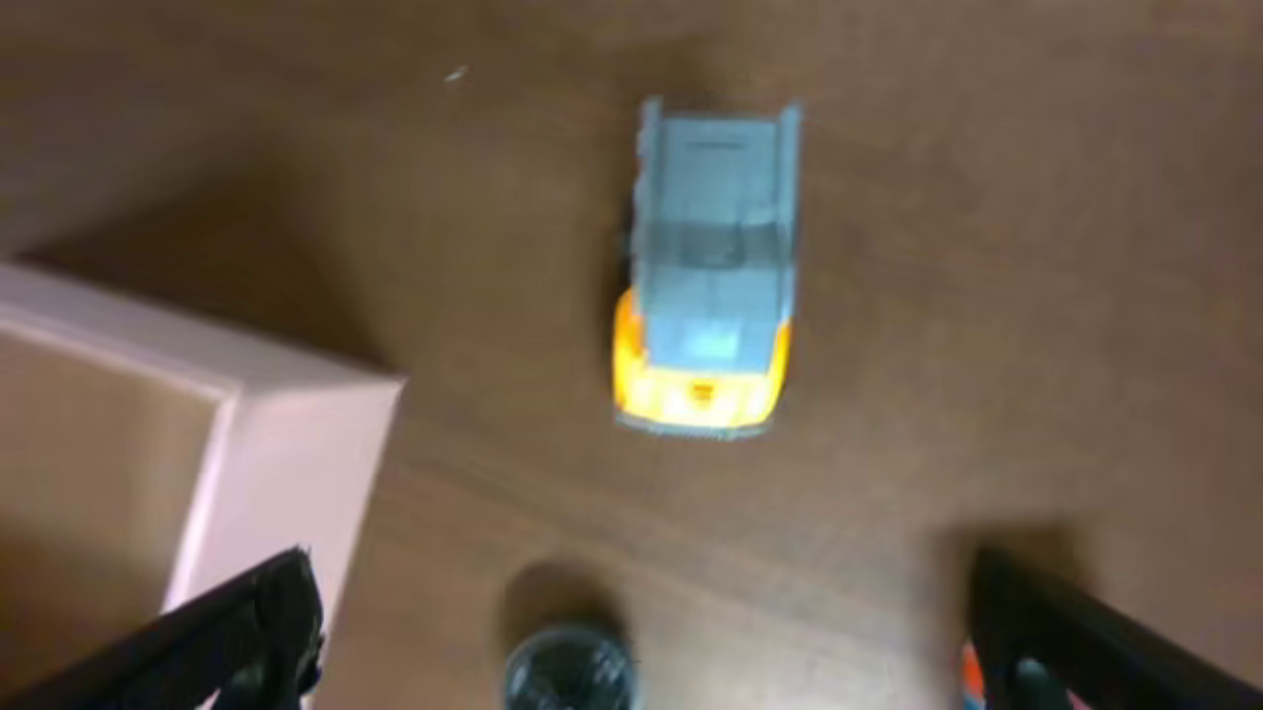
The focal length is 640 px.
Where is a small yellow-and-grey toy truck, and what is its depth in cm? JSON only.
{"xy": [705, 296], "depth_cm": 18.2}
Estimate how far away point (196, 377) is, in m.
0.17
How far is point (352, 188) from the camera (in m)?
0.27
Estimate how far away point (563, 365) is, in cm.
25.9
